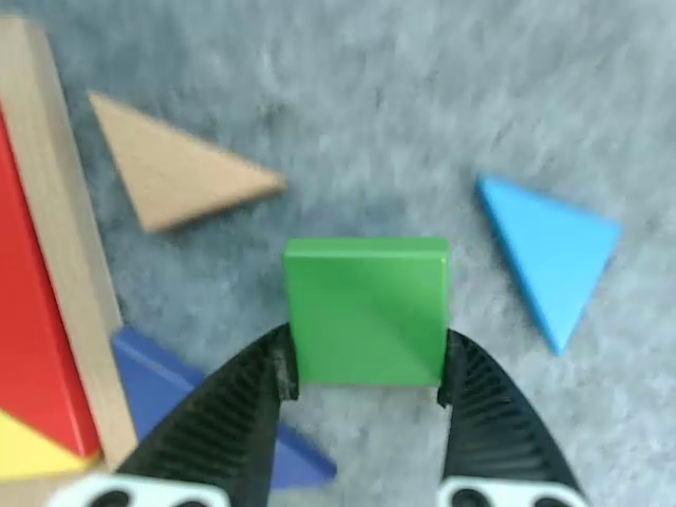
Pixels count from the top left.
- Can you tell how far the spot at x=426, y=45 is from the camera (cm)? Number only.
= 11.1
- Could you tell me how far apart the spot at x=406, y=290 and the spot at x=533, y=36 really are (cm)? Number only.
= 6.6
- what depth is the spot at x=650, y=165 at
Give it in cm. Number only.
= 11.5
